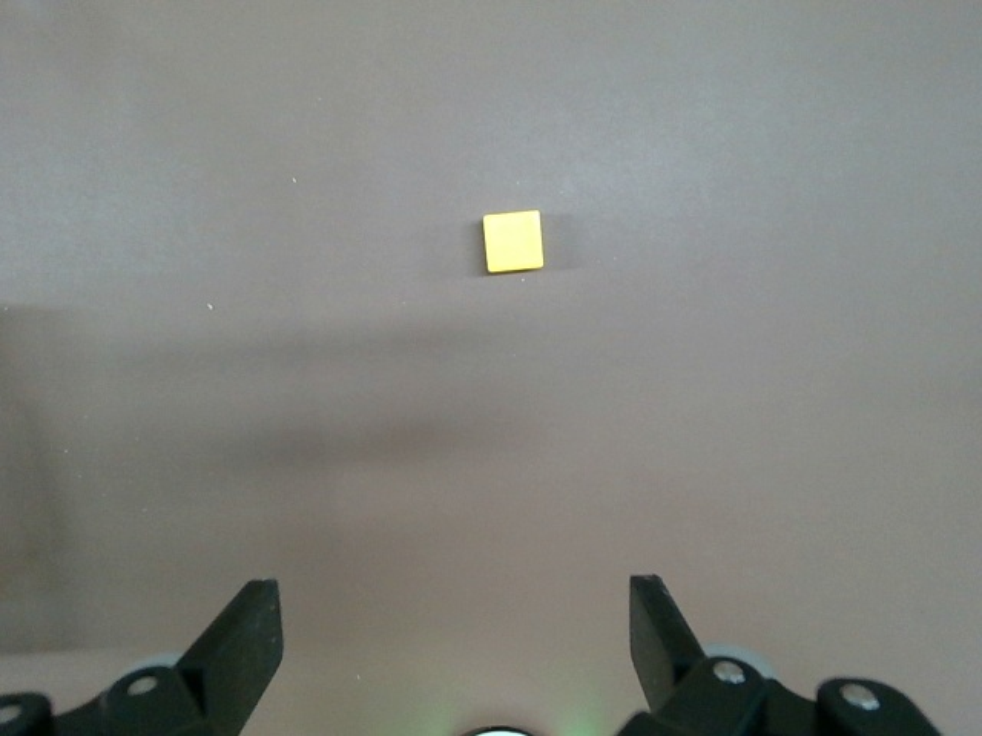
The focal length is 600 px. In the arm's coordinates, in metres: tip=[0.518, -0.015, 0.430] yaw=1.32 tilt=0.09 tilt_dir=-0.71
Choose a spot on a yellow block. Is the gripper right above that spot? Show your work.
Yellow block: at (513, 233)
Where the gripper would land: (497, 343)
Error right in the image ≈ 0.016 m
Error up in the image ≈ 0.105 m
Image right, in the arm's axes = (cos(yaw), sin(yaw)) = (cos(1.32), sin(1.32)) = (0.248, 0.969)
Image up, in the arm's axes = (-sin(yaw), cos(yaw)) = (-0.969, 0.248)
Move = error right × image right + error up × image up = 0.016 × (0.248, 0.969) + 0.105 × (-0.969, 0.248) = (-0.098, 0.042) m
Goal = tip + move = (0.518, -0.015) + (-0.098, 0.042) = (0.420, 0.027) m
Distance to move = √((-0.098)² + 0.042²) = 0.107 m
Lined up (within 0.02 m)? 0.107 ≥ 0.02, so no
